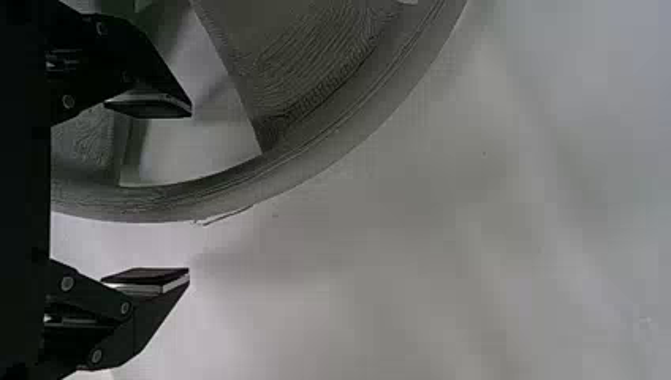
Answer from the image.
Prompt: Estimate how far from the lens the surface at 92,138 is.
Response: 160 mm.

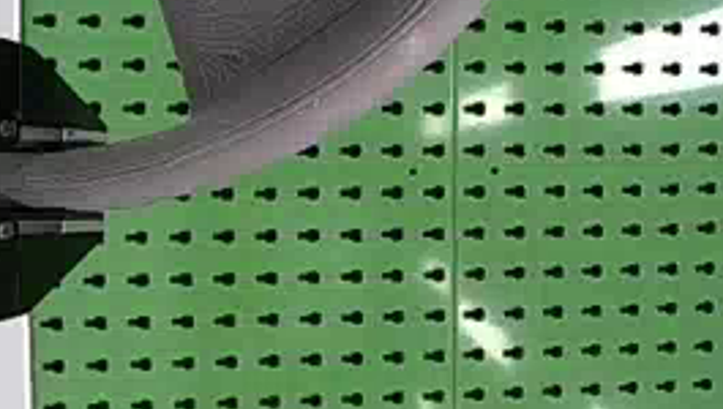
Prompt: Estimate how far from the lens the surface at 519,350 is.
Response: 739 mm.

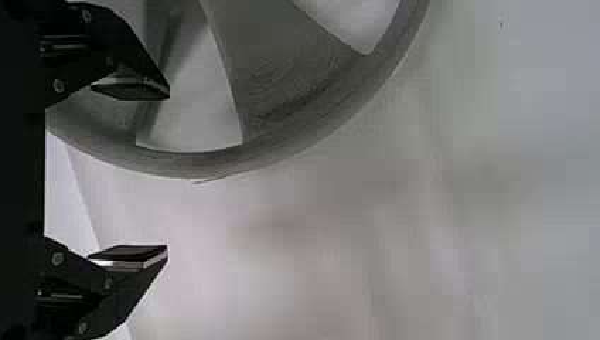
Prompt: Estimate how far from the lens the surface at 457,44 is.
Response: 200 mm.

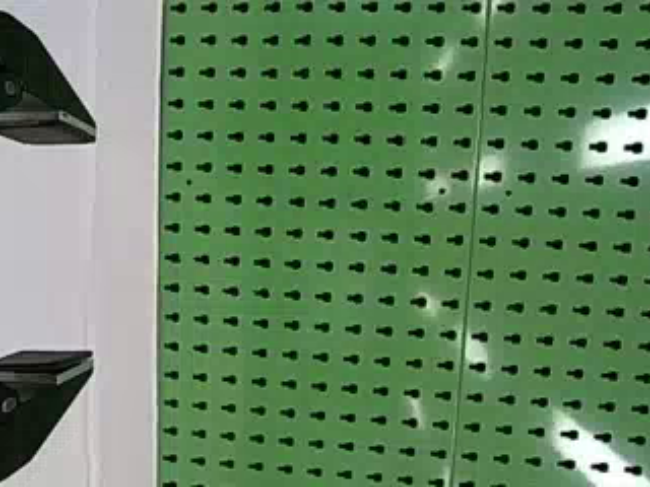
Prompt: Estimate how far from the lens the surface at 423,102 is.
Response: 682 mm.

